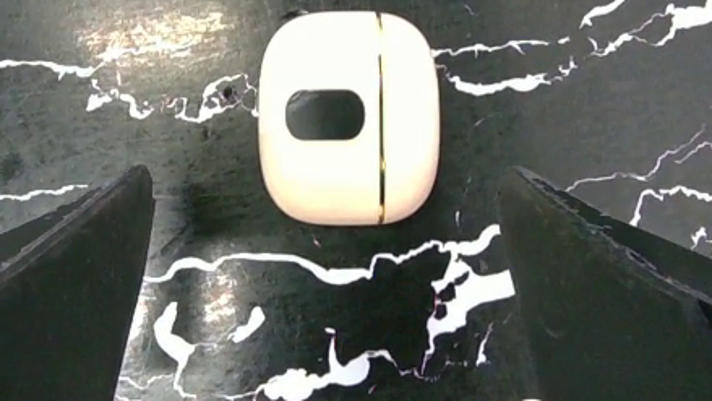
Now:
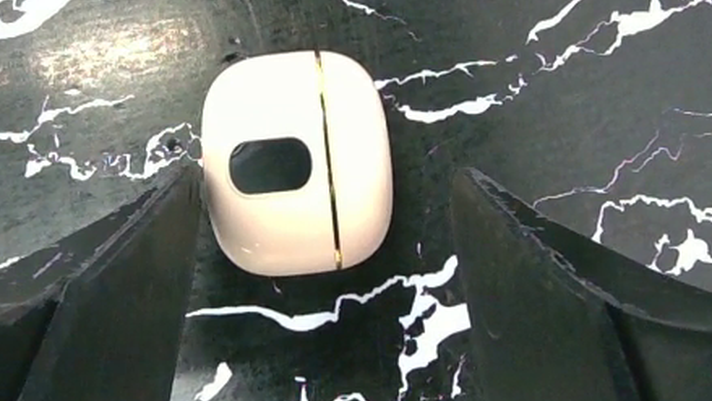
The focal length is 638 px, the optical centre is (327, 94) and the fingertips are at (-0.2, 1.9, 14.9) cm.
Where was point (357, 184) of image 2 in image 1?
[405, 145]
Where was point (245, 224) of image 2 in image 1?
[295, 170]
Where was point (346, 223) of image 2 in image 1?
[391, 180]
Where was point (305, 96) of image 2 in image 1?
[365, 52]
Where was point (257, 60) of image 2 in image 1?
[319, 16]
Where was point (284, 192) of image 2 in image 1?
[336, 141]
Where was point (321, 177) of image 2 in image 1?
[373, 133]
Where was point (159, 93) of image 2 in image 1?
[220, 42]
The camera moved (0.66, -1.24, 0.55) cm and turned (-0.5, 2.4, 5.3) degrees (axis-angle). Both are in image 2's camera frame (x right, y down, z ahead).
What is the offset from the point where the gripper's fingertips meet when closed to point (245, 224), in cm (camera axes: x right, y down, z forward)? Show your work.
In image 1: (295, 170)
Lens distortion: small
Corrected for the turn = (295, 170) rotated by (0.5, -2.4, -5.3) degrees = (275, 168)
Parallax in y = 168 − 224 = -56 px
Pixels from centre = 168 − 94 = 74 px
Depth = (focal length × move down − pixels from centre × move ahead) ÷ parallax = (638 × (-1.24) − 74 × 0.55) ÷ (-56) = (-791.12 − 40.7) ÷ (-56) = -831.82 ÷ (-56) = 14.9 cm
Right of the camera = (x − centre x) × depth ÷ focal length = (245 − 327) × 14.9 ÷ 638 = -1.9 cm
Down from the camera = (y − centre y) × depth ÷ focal length = (224 − 94) × 14.9 ÷ 638 = 3.0 cm
Offset = (right, down, depth) − fingertips = (-1.9, 3.0, 14.9) − (-0.2, 1.9, 14.9) = (-1.7, 1.1, 0.0) cm
Would the fingertips close on that exact spot? yes
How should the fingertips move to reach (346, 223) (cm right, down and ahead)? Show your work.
In image 1: (391, 180)
Lens distortion: small
Corrected for the turn = (391, 180) rotated by (0.5, -2.4, -5.3) degrees = (371, 169)
Parallax in y = 169 − 223 = -54 px
Pixels from centre = 169 − 94 = 75 px
Depth = (focal length × move down − pixels from centre × move ahead) ÷ parallax = (638 × (-1.24) − 75 × 0.55) ÷ (-54) = (-791.12 − 41.25) ÷ (-54) = -832.37 ÷ (-54) = 15.4 cm
Right of the camera = (x − centre x) × depth ÷ focal length = (346 − 327) × 15.4 ÷ 638 = 0.5 cm
Down from the camera = (y − centre y) × depth ÷ focal length = (223 − 94) × 15.4 ÷ 638 = 3.1 cm
Offset = (right, down, depth) − fingertips = (0.5, 3.1, 15.4) − (-0.2, 1.9, 14.9) = (0.7, 1.2, 0.5) cm
Would the fingertips close on that exact spot? maybe
